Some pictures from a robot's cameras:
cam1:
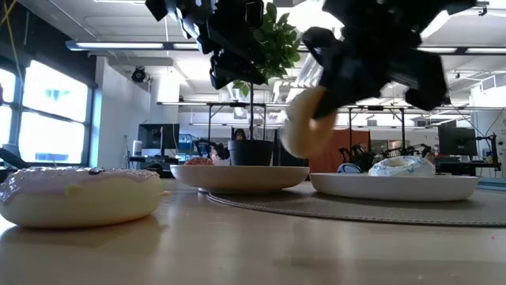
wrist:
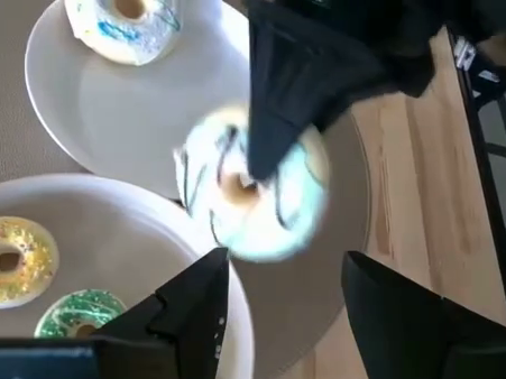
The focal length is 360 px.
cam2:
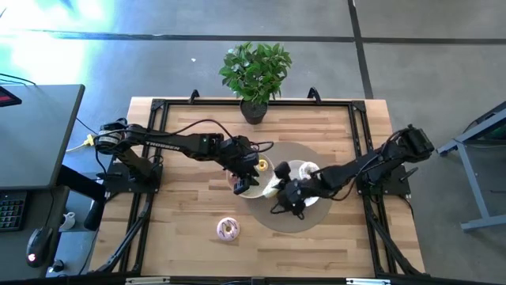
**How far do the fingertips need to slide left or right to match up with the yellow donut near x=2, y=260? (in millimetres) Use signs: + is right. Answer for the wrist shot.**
-146

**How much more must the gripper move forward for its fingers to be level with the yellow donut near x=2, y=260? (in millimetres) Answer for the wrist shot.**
71

